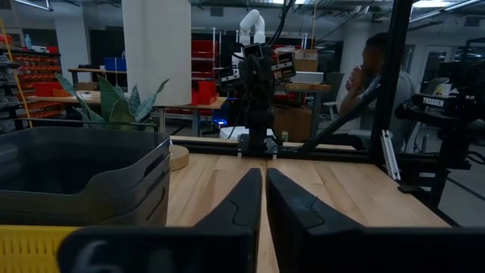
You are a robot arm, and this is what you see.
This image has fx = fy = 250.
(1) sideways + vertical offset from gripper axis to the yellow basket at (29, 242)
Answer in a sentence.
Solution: You'd move 20.2 centimetres to the left and 10.5 centimetres down.
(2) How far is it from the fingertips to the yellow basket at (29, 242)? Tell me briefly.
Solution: Around 23.9 centimetres to the yellow basket.
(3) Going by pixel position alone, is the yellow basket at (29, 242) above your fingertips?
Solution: No.
